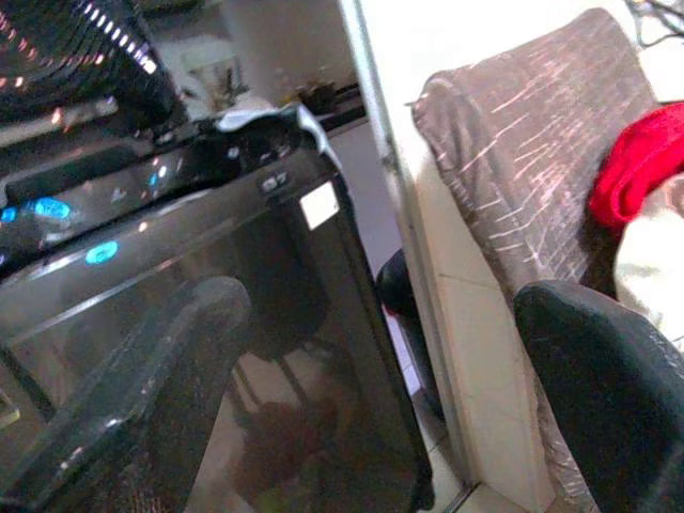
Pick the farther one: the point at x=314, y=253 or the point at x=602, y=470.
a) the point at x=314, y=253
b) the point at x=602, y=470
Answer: a
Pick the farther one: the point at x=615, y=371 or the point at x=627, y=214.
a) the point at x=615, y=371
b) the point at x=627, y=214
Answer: b
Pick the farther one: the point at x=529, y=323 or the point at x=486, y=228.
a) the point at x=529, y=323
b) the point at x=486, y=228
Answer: b
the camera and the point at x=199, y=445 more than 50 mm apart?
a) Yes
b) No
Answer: a
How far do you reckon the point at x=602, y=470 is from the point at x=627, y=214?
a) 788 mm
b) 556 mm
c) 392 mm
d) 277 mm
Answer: c
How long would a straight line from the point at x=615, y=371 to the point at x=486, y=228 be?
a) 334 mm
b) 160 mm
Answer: a
